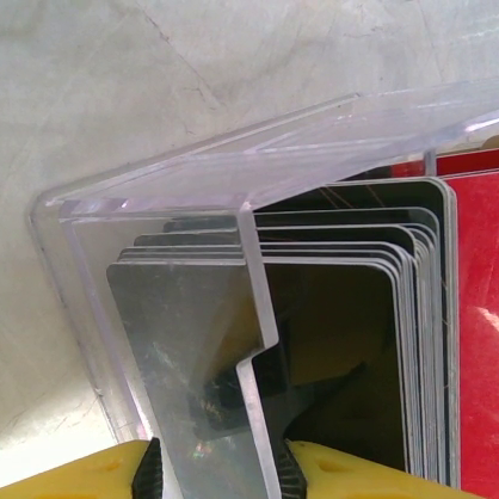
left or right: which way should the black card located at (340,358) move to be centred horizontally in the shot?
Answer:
Left
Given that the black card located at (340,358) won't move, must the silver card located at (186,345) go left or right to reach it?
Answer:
Right
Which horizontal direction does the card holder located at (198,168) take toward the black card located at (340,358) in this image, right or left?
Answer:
Right
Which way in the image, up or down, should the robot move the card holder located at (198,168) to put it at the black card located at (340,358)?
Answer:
Down
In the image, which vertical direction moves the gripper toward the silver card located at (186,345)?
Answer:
Up
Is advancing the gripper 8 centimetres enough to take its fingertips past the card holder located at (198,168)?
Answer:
Yes
